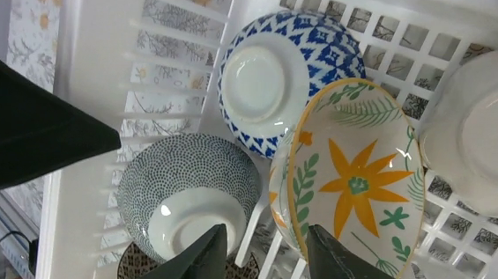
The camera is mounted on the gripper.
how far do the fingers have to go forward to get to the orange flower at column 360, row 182 5.7 cm
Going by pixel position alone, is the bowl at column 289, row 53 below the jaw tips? No
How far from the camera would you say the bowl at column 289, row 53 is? 21.9 cm
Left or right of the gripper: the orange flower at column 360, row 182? Right
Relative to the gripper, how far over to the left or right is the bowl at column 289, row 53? 1.4 cm to the right
